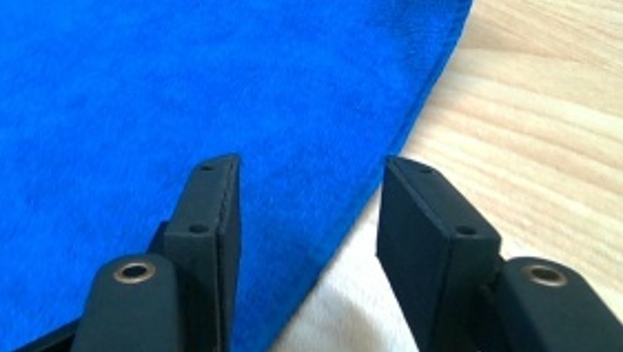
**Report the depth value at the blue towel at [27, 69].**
17.4 centimeters.

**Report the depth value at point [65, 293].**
12.8 centimeters.

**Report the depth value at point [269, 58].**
17.8 centimeters.

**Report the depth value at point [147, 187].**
14.7 centimeters.

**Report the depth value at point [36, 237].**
13.6 centimeters.

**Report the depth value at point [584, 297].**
6.9 centimeters.

